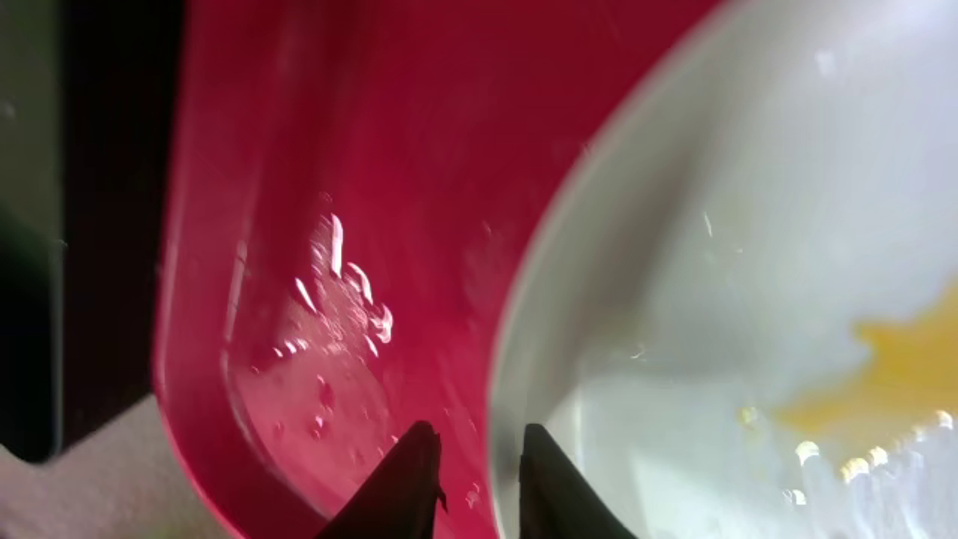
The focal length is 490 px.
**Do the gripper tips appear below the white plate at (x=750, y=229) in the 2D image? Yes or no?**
Yes.

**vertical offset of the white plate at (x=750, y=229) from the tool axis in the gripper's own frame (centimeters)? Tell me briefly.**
Just 4.2 cm up.

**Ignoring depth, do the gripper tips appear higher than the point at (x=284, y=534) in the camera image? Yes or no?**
Yes.

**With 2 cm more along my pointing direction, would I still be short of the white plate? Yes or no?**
No

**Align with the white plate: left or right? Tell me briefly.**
Right, as far as I can tell.

